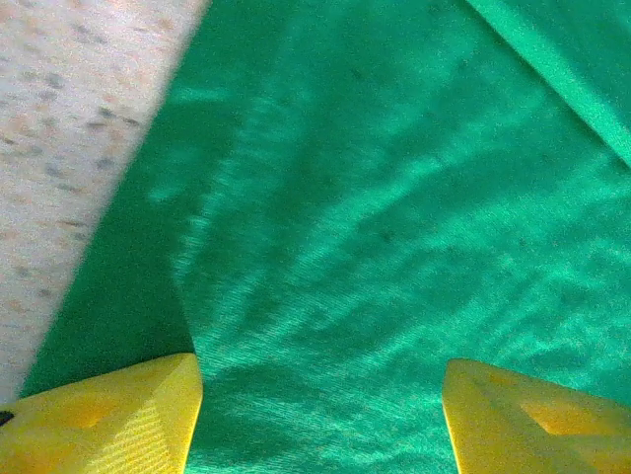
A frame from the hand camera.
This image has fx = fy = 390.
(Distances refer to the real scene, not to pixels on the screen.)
Q1. Report the point-to-point distance between the point at (267, 347) and the point at (428, 448). Tell me briefly.
A1. 7.8 cm

Q2. I'm wondering how far the point at (310, 61) is from the point at (468, 416). Tell me briefly.
A2. That's roughly 8.8 cm.

Q3. So how far away from us is the point at (468, 416) in this picture? Tell me briefly.
A3. Somewhere near 7.9 cm.

Q4. Tell me which of the point at (267, 347) and the point at (428, 448) is more distant from the lens. Tell me briefly.
A4. The point at (428, 448) is further away.

Q5. how far past the point at (210, 163) is the point at (464, 152), depth-wise
Tell me briefly.
A5. Something like 3.2 cm.

Q6. 20 cm: is the point at (289, 338) farther than that from the camera? (Y/N)
A6. N.

